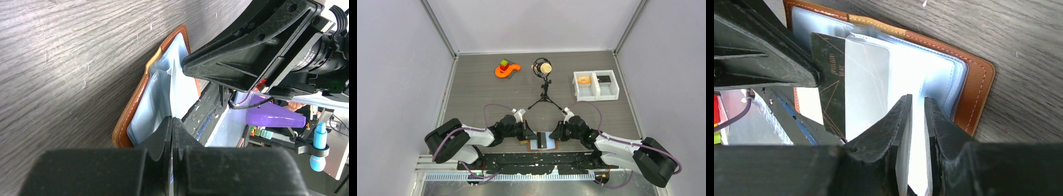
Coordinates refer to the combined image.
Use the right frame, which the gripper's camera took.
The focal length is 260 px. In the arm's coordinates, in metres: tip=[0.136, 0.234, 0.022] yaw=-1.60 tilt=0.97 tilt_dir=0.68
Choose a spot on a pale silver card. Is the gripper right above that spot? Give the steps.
Pale silver card: pixel (867, 79)
Where the gripper would land: (919, 101)
Offset right in the image ≈ -0.035 m
Offset up in the image ≈ 0.010 m
Image right, in the arm's axes = (cos(yaw), sin(yaw)) = (cos(-1.60), sin(-1.60)) = (-0.029, -1.000)
Image up, in the arm's axes = (-sin(yaw), cos(yaw)) = (1.000, -0.029)
Move = offset right × image right + offset up × image up = -0.035 × (-0.029, -1.000) + 0.010 × (1.000, -0.029) = (0.011, 0.035) m
New position = tip + move = (0.136, 0.234) + (0.011, 0.035) = (0.147, 0.269) m
Length of the move = √(0.011² + 0.035²) = 0.037 m
Lined up (within 0.02 m)? 0.037 ≥ 0.02, so no
